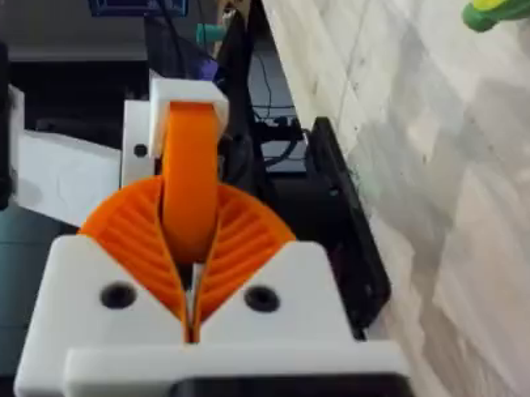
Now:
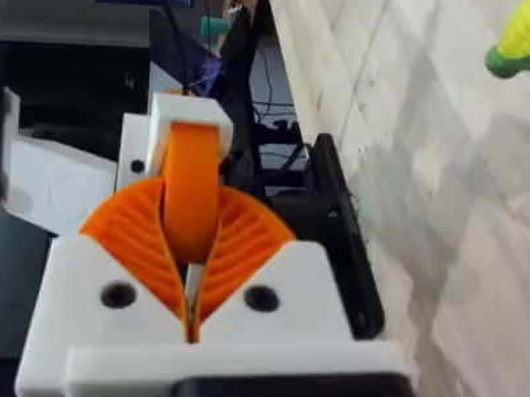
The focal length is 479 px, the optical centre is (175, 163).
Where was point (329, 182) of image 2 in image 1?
[328, 162]
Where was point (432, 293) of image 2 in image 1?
[433, 257]
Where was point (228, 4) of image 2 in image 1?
[222, 11]
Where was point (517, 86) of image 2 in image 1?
[497, 41]
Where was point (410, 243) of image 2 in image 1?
[409, 210]
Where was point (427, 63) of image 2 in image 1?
[413, 34]
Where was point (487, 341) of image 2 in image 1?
[488, 291]
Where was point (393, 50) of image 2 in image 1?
[380, 27]
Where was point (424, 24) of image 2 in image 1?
out of view
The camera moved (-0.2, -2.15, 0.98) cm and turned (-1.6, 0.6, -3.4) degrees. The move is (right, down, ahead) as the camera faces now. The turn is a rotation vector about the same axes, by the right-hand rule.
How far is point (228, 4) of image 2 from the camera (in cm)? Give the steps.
In image 1: (222, 11)
Lens distortion: small
With the camera's turn undone = (222, 11) rotated by (1.6, -0.6, 3.4) degrees = (227, -1)
Shift in y = -1 - 4 = -5 px, too small to triangulate
Depth: about 186.6 cm
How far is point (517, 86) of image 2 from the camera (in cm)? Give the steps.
In image 1: (497, 41)
Lens distortion: small
With the camera's turn undone = (497, 41) rotated by (1.6, -0.6, 3.4) degrees = (499, 47)
Shift in y = 47 - 86 = -39 px
Pixels from centre = 47 - 163 = -116 px
Depth = (focal length * move down - pixels from centre * move ahead) / shift = (479 * (-2.15) - (-116) * 0.98) / (-39) = (-1029.85 - (-113.68)) / (-39) = -916.17 / (-39) = 23.5 cm
